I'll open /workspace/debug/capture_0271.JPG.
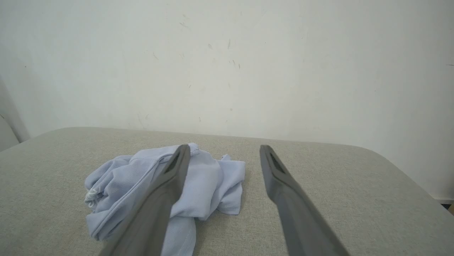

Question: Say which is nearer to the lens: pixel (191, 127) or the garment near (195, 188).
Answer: garment near (195, 188)

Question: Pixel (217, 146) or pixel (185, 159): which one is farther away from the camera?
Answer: pixel (217, 146)

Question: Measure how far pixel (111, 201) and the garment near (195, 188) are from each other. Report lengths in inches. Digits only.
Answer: 4.1

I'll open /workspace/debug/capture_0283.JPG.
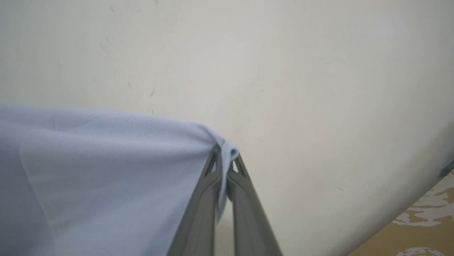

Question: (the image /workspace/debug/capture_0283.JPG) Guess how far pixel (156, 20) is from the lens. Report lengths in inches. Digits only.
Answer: 16.4

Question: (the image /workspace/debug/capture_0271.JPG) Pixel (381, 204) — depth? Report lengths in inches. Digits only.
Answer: 11.2

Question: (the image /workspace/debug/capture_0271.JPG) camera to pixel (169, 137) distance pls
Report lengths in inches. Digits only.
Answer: 19.9

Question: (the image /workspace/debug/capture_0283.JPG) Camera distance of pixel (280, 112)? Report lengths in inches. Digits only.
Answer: 19.3

